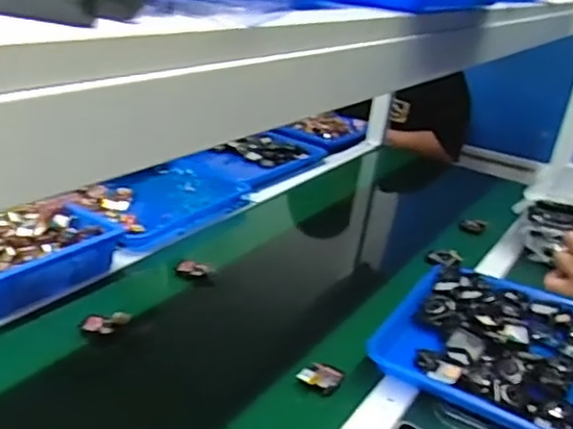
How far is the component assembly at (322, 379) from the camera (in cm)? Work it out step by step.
Edge pixels: (300, 370), (339, 387)
Real span ≈ 4.9 cm
Apparent span = √((339 - 300)² + (387 - 370)²) = 43 px
Focal length ≈ 650 px
Distance = focal length · real span / apparent span = 650 · 4.9 / 43 = 74.1 cm
